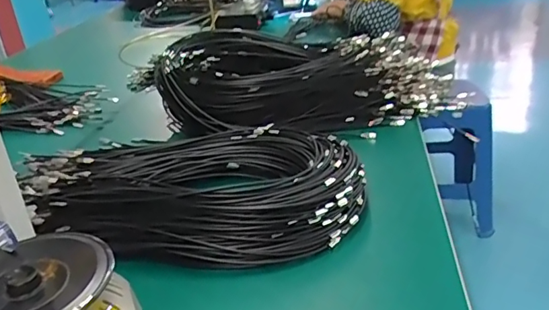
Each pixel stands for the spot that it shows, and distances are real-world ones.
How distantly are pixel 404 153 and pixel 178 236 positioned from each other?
444mm

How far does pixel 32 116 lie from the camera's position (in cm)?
103.5

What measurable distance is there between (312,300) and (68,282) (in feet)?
0.836

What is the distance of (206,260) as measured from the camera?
558 mm

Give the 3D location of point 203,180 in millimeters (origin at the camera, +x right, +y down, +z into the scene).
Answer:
(-105, 38, 741)

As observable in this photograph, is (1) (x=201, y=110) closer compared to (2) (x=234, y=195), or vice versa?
(2) (x=234, y=195)

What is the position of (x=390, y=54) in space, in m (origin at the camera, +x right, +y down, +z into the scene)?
(0.216, -0.188, 0.933)

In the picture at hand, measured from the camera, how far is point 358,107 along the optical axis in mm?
900

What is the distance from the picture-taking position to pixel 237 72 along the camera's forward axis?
3.507 feet

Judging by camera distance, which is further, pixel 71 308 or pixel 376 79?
pixel 376 79

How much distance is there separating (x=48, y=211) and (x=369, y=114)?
550mm

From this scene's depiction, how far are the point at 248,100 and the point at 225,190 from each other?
0.312 metres

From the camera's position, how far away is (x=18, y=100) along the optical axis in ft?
3.687

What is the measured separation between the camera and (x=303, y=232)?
57.5cm

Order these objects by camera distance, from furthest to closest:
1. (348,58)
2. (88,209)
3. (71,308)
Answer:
(348,58) → (88,209) → (71,308)

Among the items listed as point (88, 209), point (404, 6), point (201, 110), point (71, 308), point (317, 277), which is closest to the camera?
point (71, 308)

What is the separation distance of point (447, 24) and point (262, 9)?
2.064 feet

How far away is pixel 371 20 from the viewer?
57.53 inches

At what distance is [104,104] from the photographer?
112.0 cm

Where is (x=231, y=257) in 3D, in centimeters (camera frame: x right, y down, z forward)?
(-4.8, 11.3, 55.7)

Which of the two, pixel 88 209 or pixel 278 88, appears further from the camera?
pixel 278 88

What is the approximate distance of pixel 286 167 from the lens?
71.4 centimetres

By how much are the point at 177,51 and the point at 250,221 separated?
51.0cm
